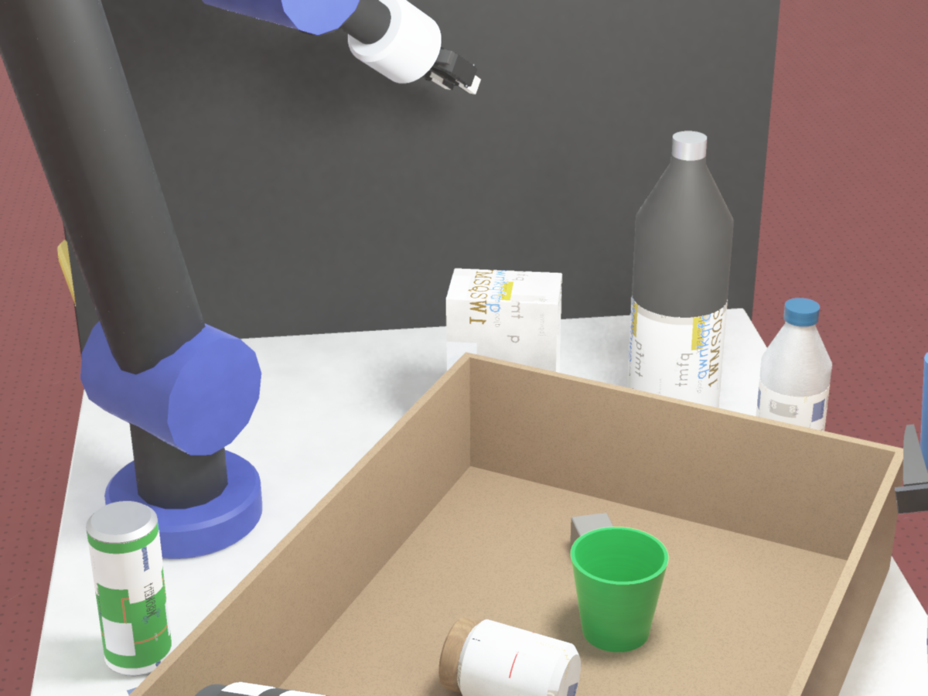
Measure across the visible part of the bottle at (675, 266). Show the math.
True span ≈ 8.6 cm
Edges: (633, 263), (729, 271)
Span in the image = √((729 - 633)² + (271 - 263)²) = 96 px
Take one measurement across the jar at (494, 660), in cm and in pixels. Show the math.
True span ≈ 10.4 cm
Edges: (441, 653), (580, 672)
Span in the image = √((580 - 441)² + (672 - 653)²) = 140 px
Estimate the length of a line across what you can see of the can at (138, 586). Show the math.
True span ≈ 5.2 cm
Edges: (95, 593), (164, 583)
Span in the image = √((164 - 95)² + (593 - 583)²) = 70 px
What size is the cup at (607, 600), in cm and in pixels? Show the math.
True span ≈ 9.8 cm
Edges: (596, 647), (626, 527)
Span in the image = √((626 - 596)² + (647 - 527)²) = 124 px
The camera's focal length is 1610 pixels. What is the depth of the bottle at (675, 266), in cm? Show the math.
Depth = focal length × true span / span in the image = 1610 × 8.6 / 96 = 144.2 cm
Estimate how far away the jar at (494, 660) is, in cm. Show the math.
Depth = focal length × true span / span in the image = 1610 × 10.4 / 140 = 119.6 cm
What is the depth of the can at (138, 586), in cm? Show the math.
Depth = focal length × true span / span in the image = 1610 × 5.2 / 70 = 119.6 cm
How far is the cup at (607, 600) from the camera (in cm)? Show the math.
Depth = focal length × true span / span in the image = 1610 × 9.8 / 124 = 127.2 cm
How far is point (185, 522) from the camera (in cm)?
138.4
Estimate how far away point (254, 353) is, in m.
1.372
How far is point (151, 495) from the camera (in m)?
1.403
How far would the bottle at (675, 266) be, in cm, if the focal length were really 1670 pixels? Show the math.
Depth = focal length × true span / span in the image = 1670 × 8.6 / 96 = 149.6 cm
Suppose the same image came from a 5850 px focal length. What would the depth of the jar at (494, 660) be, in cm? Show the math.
Depth = focal length × true span / span in the image = 5850 × 10.4 / 140 = 434.6 cm
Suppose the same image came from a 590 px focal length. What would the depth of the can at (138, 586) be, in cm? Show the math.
Depth = focal length × true span / span in the image = 590 × 5.2 / 70 = 43.8 cm
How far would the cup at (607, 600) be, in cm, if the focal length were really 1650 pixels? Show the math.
Depth = focal length × true span / span in the image = 1650 × 9.8 / 124 = 130.4 cm
